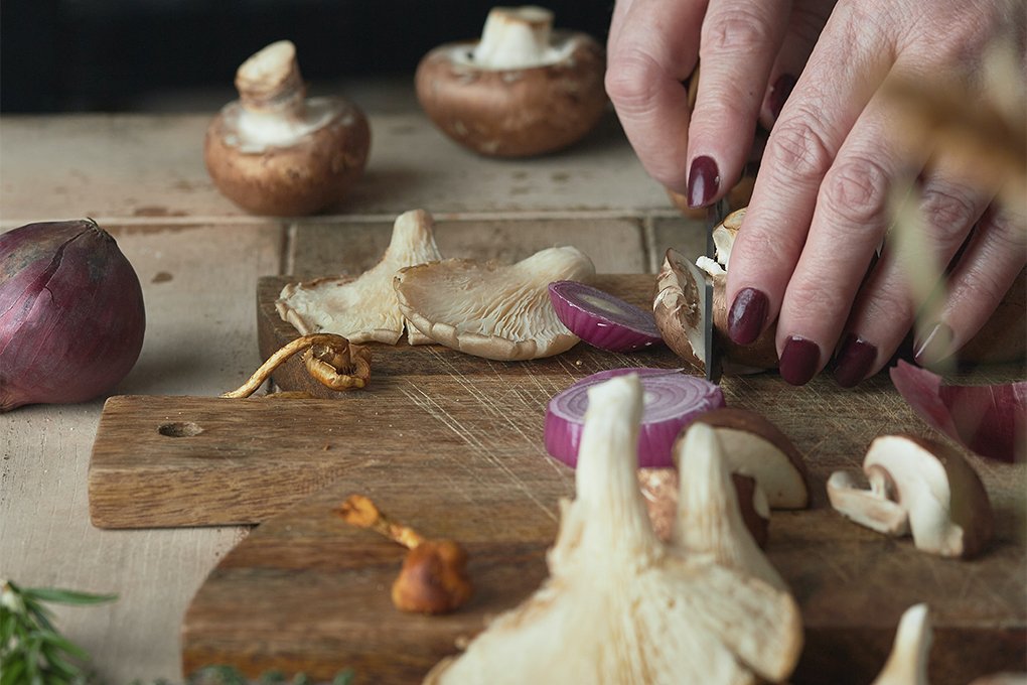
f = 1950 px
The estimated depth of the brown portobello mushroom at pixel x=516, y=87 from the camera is 847 millimetres.
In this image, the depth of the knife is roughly 630 millimetres.
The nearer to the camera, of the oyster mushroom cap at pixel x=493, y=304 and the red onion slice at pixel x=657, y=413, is the red onion slice.
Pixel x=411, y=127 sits 949 millimetres from the camera.
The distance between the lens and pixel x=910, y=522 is 533 millimetres.
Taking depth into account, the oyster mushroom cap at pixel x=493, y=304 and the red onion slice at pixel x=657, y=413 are 103 millimetres apart.
